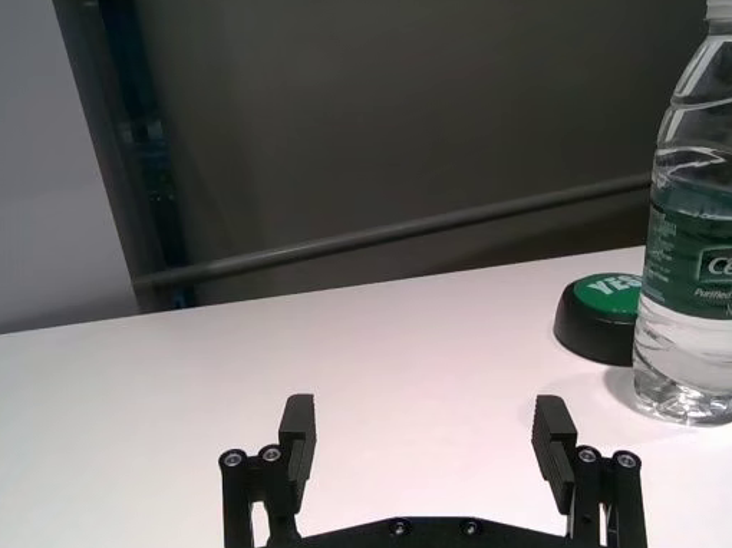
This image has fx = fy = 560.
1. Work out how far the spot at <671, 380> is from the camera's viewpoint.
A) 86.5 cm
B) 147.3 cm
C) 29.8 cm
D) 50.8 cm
C
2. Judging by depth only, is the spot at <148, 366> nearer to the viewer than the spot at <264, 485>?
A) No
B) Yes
A
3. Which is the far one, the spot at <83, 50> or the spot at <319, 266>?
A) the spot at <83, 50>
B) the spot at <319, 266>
B
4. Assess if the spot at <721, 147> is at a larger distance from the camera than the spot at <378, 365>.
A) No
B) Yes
A
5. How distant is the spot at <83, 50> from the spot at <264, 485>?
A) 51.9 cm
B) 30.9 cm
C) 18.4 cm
A
